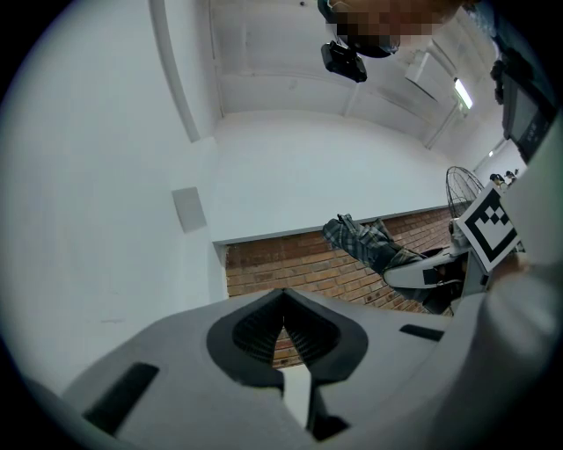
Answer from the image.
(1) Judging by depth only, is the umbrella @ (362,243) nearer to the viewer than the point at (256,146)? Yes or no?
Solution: yes
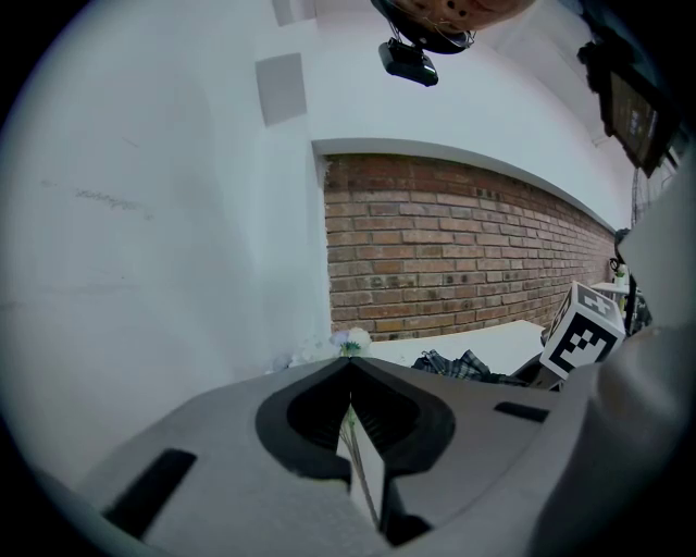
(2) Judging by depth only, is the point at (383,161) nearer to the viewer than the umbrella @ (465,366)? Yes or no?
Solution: no
